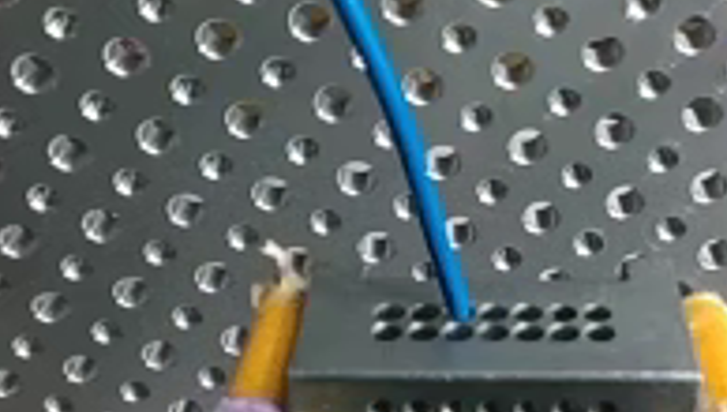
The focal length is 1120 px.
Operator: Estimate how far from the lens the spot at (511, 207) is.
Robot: 10.3 in.
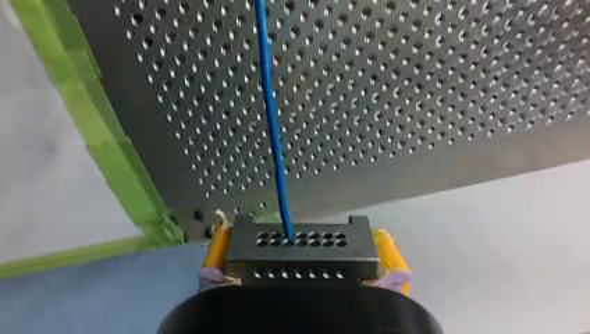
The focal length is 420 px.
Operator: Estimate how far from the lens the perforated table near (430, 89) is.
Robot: 15.4 in.
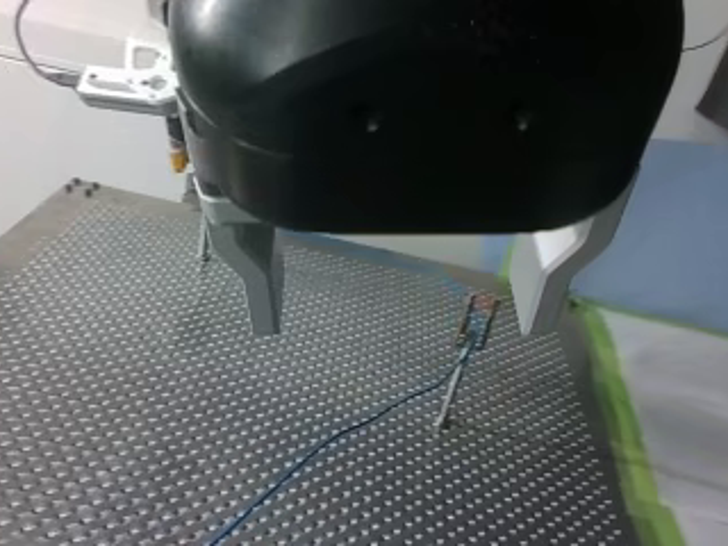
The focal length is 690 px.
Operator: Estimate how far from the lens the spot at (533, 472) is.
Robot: 28.7 in.
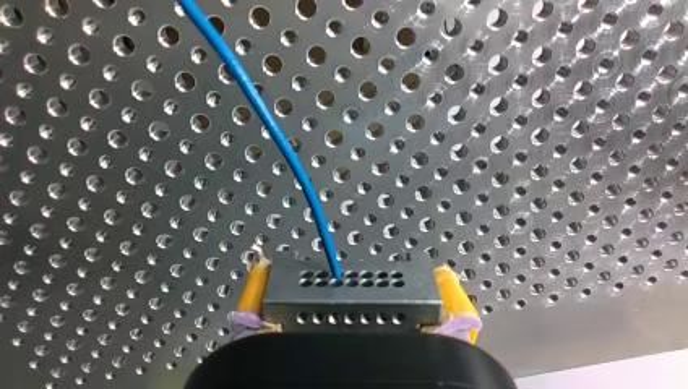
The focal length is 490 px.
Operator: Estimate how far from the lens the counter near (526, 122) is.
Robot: 9.4 in.
